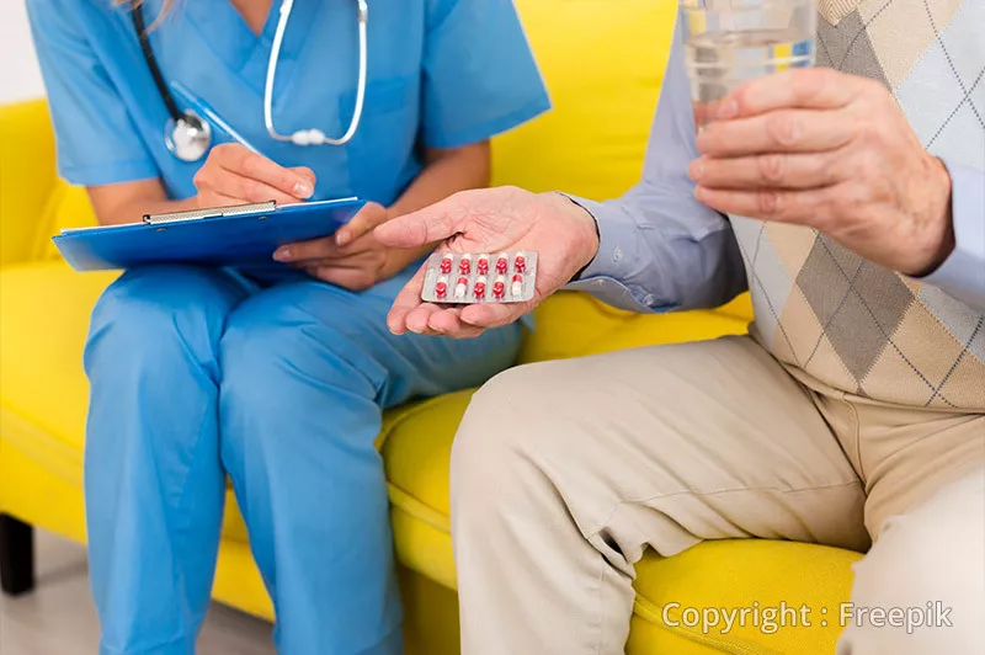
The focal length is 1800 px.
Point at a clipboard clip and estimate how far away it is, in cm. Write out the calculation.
Location: (209, 213)
Opposite edges: (144, 221), (276, 204)
Span in pixels = √((276 − 144)² + (221 − 204)²) = 133 px
Actual span ≈ 11.0 cm
Distance from the camera = focal length × actual span / span in pixels = 1800 × 11.0 / 133 = 148.9 cm
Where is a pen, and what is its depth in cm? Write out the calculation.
Location: (211, 115)
Opposite edges: (171, 83), (269, 158)
Span in pixels = √((269 − 171)² + (158 − 83)²) = 123 px
Actual span ≈ 11.9 cm
Distance from the camera = focal length × actual span / span in pixels = 1800 × 11.9 / 123 = 174.1 cm
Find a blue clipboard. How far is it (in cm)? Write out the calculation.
Location: (205, 235)
Opposite edges: (62, 253), (365, 203)
Span in pixels = √((365 − 62)² + (253 − 203)²) = 307 px
Actual span ≈ 26.4 cm
Distance from the camera = focal length × actual span / span in pixels = 1800 × 26.4 / 307 = 154.8 cm
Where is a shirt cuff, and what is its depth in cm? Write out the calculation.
Location: (613, 262)
Opposite edges: (594, 201), (629, 310)
Span in pixels = √((629 − 594)² + (310 − 201)²) = 114 px
Actual span ≈ 9.4 cm
Distance from the camera = focal length × actual span / span in pixels = 1800 × 9.4 / 114 = 148.4 cm
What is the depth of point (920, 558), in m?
1.17
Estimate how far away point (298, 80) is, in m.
1.73
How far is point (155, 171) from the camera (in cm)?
178.6
